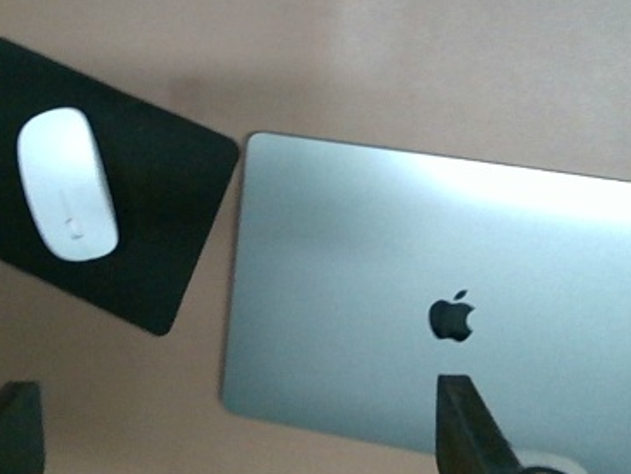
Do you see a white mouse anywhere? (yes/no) Yes
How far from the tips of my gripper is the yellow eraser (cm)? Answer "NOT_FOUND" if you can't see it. NOT_FOUND
